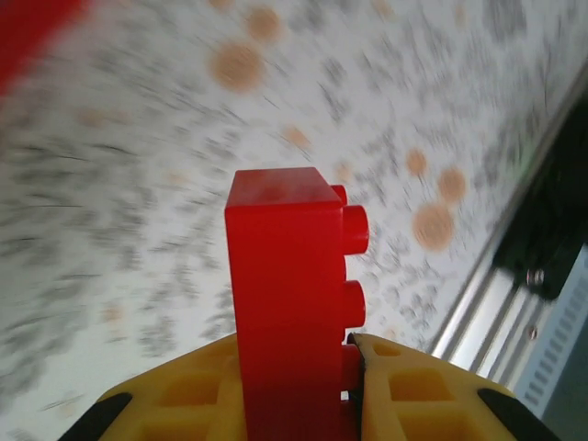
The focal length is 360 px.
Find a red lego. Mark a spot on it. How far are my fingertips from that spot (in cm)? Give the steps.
Where the fingertips would meet: at (304, 352), depth ≈ 9.4 cm
Red lego: at (292, 225), depth ≈ 5.9 cm
Forward = object depth - fingertip depth = 5.9 - 9.4 = -3.5 cm
Right of the fingertips ≈ -0.3 cm
Down from the fingertips ≈ -3.4 cm
Distance = √(forward² + right² + down²) = √((-3.5)² + (-0.3)² + (-3.4)²) = 4.9 cm
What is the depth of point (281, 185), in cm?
7.2
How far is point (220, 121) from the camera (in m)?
0.259
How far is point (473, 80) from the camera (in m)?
0.319
